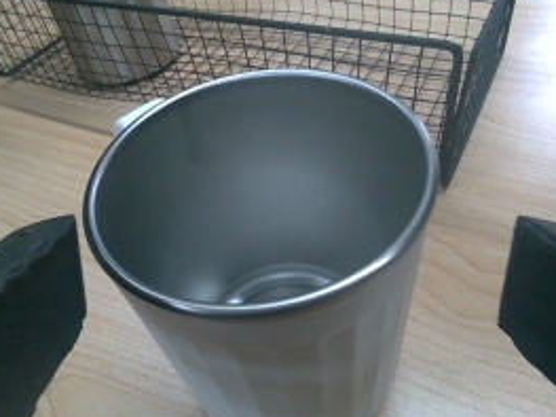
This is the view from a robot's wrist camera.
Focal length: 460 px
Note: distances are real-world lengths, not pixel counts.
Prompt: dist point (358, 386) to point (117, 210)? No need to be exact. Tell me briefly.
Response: Close to 3 inches.

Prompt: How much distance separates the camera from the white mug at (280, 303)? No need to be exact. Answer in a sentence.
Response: I'd estimate 3 inches.

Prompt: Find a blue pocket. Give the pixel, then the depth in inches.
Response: I don't see the blue pocket anywhere in the frame.

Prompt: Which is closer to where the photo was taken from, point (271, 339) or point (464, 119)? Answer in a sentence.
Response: Point (271, 339) sits closer.

